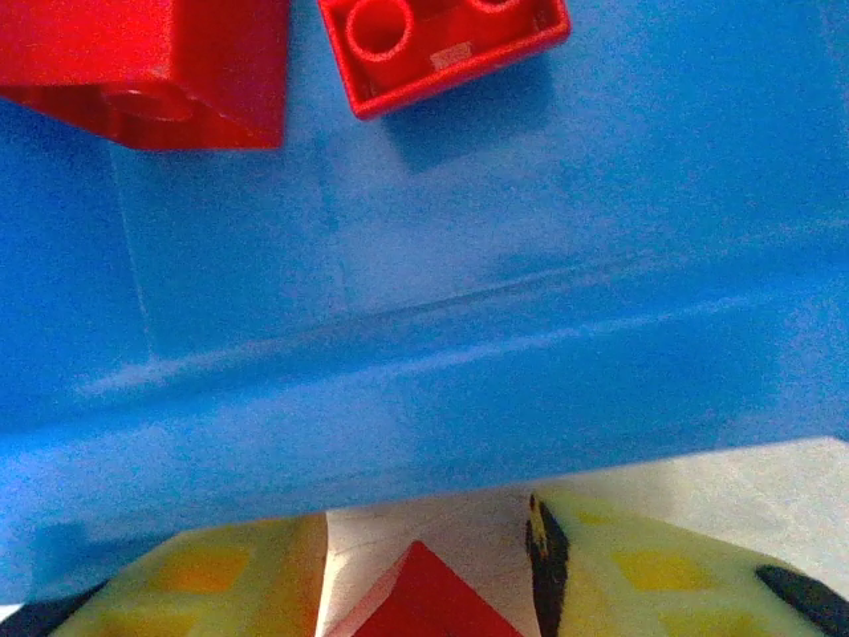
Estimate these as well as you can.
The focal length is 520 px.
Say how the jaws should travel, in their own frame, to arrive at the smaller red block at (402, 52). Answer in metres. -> left by 0.004 meters, up by 0.074 meters, forward by 0.010 meters
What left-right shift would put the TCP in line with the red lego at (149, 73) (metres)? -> left by 0.037 meters
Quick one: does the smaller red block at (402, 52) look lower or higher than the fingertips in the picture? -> higher
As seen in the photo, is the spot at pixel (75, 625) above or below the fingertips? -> below
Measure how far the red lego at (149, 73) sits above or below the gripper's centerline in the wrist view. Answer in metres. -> up by 0.072 meters
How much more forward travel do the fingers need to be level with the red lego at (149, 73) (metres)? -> about 0.007 meters
